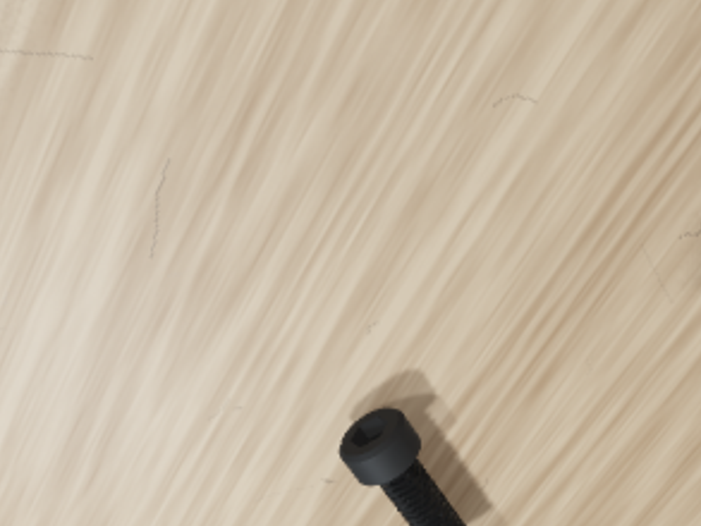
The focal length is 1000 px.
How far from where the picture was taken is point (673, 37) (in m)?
0.210

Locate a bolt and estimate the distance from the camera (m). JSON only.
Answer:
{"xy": [407, 484], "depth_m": 0.238}

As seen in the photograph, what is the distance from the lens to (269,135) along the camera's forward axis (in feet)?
0.713

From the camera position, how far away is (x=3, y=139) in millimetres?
217

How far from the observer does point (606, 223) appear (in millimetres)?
227

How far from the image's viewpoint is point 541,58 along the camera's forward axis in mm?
211

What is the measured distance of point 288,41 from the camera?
0.209 meters

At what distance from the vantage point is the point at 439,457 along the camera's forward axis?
25.3 cm

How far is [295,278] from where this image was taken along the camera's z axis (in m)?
0.231
